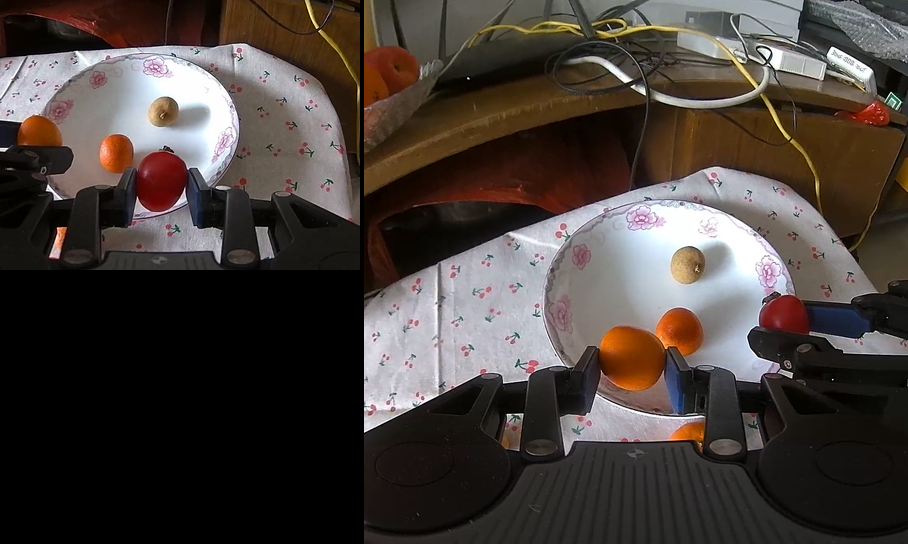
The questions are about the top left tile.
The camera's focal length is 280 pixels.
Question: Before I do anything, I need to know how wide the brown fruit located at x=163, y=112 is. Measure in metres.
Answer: About 0.028 metres

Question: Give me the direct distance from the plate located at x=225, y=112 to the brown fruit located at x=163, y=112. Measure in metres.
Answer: About 0.056 metres

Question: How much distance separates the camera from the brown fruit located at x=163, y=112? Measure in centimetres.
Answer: About 25.0 centimetres

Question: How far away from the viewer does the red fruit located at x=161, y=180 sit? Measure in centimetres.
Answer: About 13.3 centimetres

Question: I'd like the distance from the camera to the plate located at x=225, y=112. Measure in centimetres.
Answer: About 24.4 centimetres

